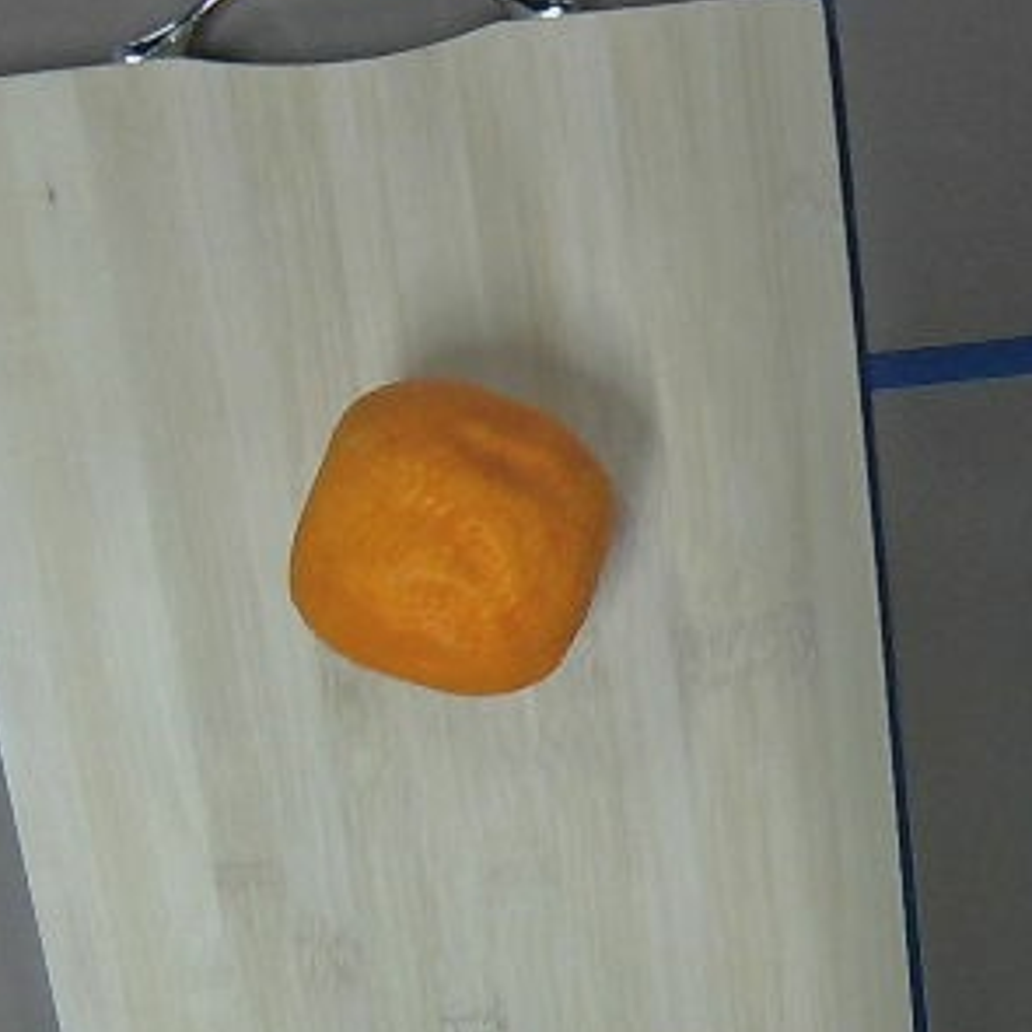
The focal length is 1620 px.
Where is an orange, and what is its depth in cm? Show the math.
Pixel: (453, 533)
Edge pixels: (405, 679), (500, 397)
Size in pixels = sqrt((500 - 405)^2 + (679 - 397)^2) = 298 px
Actual size: about 7.0 cm
Depth = focal length * actual size / size in pixels = 1620 * 7.0 / 298 = 38.1 cm
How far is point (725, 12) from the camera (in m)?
0.399
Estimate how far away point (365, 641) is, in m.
0.380
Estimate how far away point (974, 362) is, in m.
0.423
